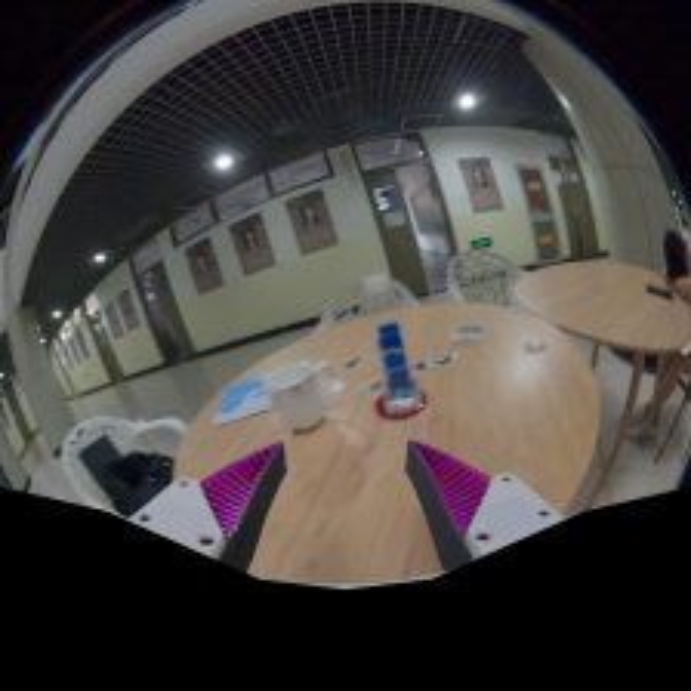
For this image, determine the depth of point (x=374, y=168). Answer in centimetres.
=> ~340.5 cm
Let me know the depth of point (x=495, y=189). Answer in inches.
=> ~132.3 in
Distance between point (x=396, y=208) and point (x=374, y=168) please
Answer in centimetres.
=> ~72.1 cm
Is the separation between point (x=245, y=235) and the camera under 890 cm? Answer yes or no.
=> yes
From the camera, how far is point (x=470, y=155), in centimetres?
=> ~316.7 cm
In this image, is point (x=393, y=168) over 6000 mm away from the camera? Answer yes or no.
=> no
